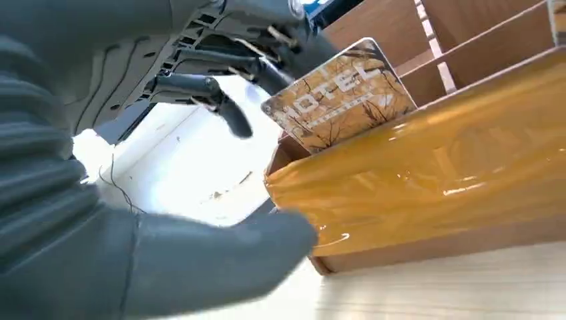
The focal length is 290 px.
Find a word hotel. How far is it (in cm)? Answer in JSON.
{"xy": [340, 95], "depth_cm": 11.7}
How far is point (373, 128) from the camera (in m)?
0.13
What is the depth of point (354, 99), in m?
0.12
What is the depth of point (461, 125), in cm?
10.7
